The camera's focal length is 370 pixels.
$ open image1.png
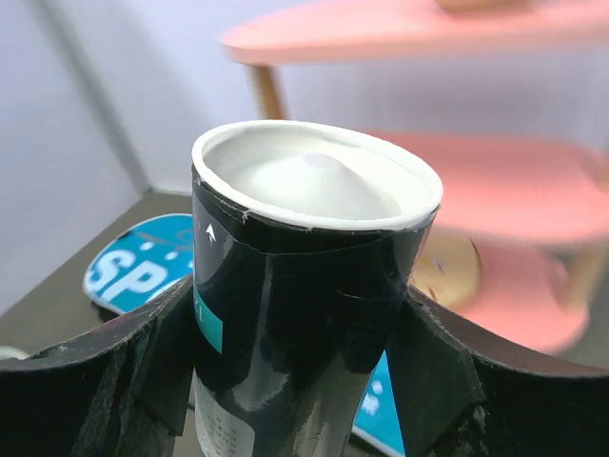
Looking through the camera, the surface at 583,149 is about 42.3 cm away.
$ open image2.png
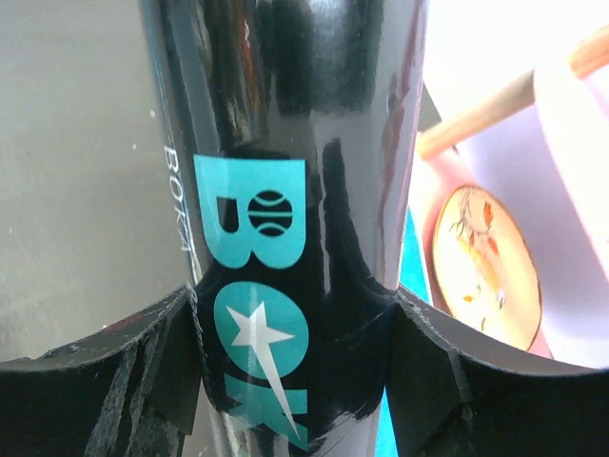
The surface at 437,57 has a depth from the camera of 56.2 cm.
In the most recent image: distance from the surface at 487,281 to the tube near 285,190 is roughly 42.6 cm
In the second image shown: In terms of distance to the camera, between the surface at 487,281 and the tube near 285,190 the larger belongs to the surface at 487,281.
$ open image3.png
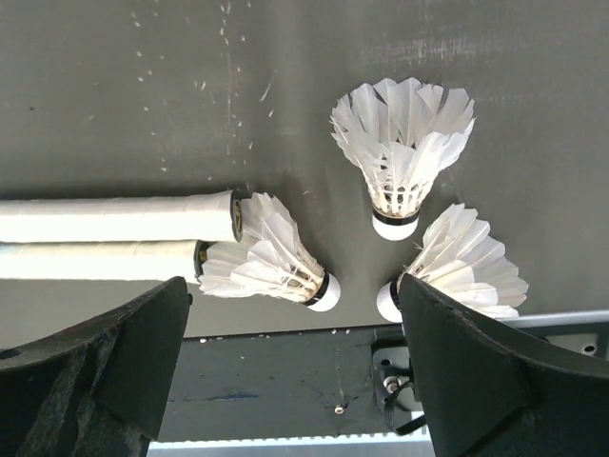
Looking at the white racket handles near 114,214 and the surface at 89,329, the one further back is the white racket handles near 114,214.
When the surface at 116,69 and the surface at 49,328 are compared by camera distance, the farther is the surface at 49,328.
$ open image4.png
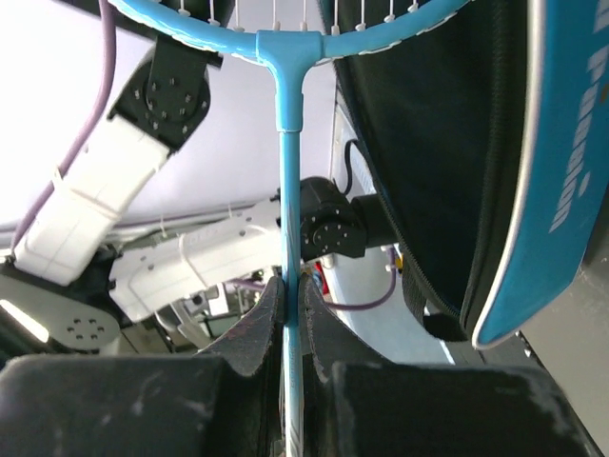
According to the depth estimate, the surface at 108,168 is 30.2 cm from the camera.
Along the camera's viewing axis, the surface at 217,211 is 76.5 cm out.
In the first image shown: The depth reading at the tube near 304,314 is 9.2 cm.
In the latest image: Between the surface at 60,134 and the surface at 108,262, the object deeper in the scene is the surface at 60,134.
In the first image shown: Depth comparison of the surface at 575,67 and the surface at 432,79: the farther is the surface at 432,79.
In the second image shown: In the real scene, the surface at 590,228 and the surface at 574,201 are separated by 2.3 cm, point to point.
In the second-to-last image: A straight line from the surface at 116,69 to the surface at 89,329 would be 16.9 cm long.
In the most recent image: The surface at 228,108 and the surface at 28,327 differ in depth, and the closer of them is the surface at 28,327.
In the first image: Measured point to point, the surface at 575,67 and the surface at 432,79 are 16.9 cm apart.
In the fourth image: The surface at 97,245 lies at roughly 33.9 cm from the camera.
